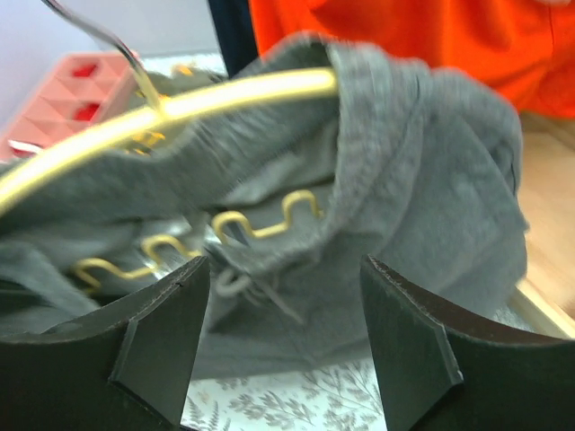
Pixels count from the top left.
Next, the distance between the spot at pixel [204, 22] and the spot at pixel [192, 297]. Use cm.
That's roughly 82.2 centimeters.
quick check: the spot at pixel [539, 209] or the spot at pixel [35, 76] closer to cam?
The spot at pixel [539, 209].
What's the distance to the spot at pixel [204, 22] from the camera position? Use cm.
Approximately 78.2 centimeters.
